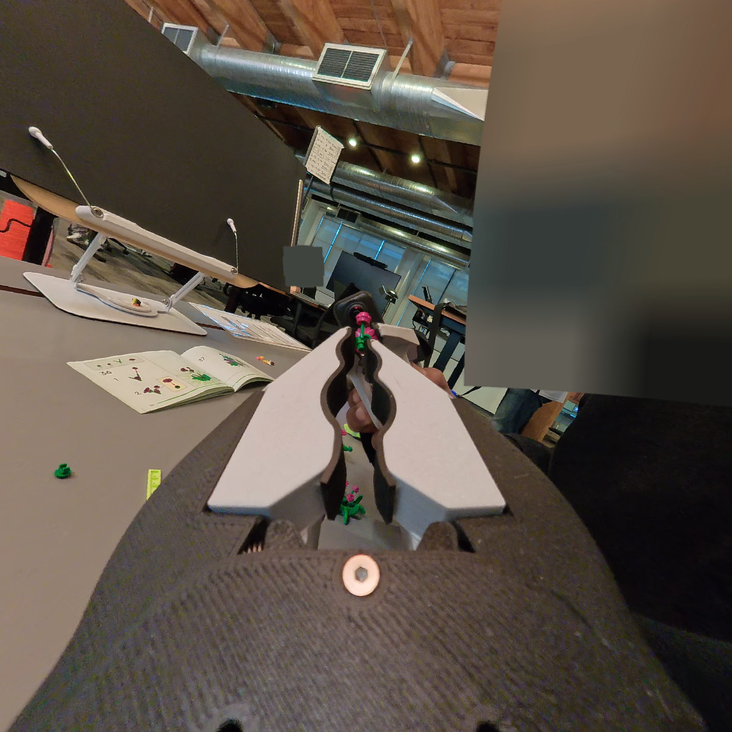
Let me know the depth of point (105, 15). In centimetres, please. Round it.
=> 39
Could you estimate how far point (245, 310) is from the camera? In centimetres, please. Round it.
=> 298
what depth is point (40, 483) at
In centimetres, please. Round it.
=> 19
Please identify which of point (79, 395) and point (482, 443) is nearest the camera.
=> point (482, 443)
